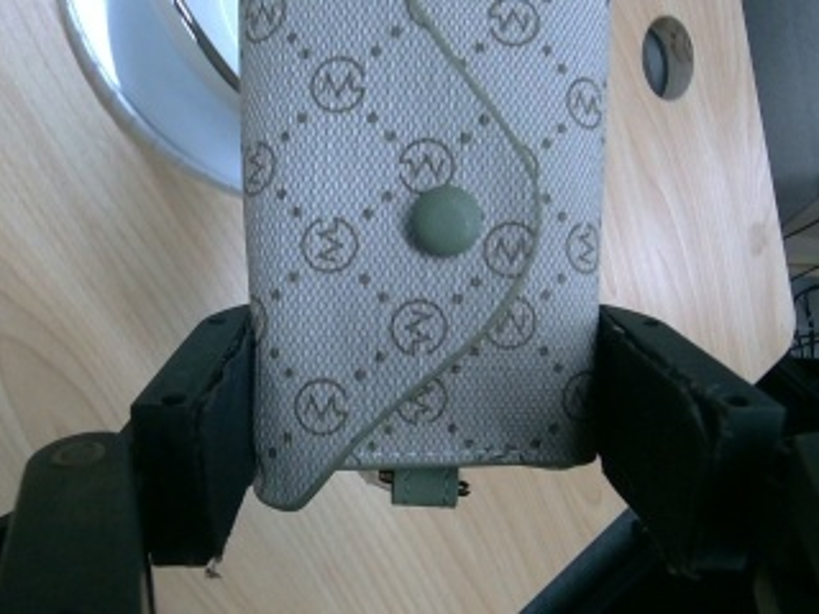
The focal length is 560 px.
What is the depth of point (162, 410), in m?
0.064
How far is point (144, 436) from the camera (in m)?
0.065
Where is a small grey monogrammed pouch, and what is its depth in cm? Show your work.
Position in the image: (426, 241)
Endpoints: (249, 254), (597, 254)
Apparent size = 597 - 249 = 348 px
True size: about 5.2 cm
Depth = focal length * true size / apparent size = 560 * 5.2 / 348 = 8.4 cm
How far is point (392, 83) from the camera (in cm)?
7.8
